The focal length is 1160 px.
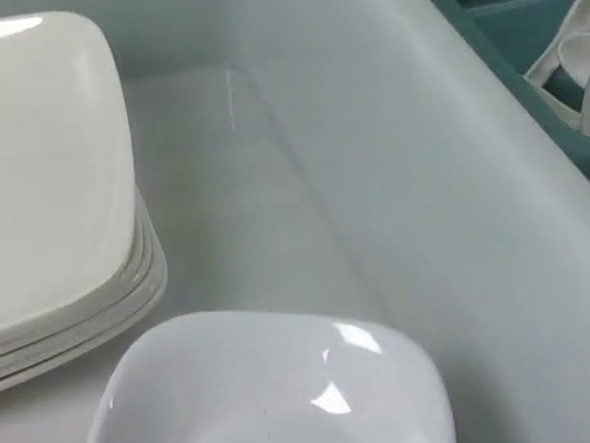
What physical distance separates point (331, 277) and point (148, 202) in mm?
112

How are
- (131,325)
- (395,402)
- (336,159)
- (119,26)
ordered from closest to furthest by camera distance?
(395,402), (131,325), (336,159), (119,26)

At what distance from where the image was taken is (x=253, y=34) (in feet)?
2.201

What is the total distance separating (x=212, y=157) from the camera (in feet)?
2.107

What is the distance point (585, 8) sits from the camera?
737mm

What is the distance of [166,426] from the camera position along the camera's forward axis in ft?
1.356

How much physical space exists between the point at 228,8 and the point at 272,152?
3.87 inches

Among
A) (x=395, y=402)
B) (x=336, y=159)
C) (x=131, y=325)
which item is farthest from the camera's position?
(x=336, y=159)

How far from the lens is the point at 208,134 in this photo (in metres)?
0.659

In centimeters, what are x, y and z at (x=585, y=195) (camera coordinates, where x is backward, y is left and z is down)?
(-39.4, -10.0, -0.9)

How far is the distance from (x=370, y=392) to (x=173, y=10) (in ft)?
1.099

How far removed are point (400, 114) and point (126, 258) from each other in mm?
131

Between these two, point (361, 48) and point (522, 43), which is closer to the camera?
point (361, 48)

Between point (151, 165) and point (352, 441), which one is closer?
point (352, 441)

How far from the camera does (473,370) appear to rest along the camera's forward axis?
0.465 m

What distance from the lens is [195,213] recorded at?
606mm

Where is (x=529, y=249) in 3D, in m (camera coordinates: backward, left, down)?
(-0.409, -0.083, 0.010)

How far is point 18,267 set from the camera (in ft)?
1.632

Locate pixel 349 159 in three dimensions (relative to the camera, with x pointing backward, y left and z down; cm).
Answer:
(-56.3, -2.7, -3.0)

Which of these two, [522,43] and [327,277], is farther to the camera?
[522,43]

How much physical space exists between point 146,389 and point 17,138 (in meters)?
0.207

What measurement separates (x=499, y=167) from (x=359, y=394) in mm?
98

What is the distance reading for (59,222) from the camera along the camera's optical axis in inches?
20.58
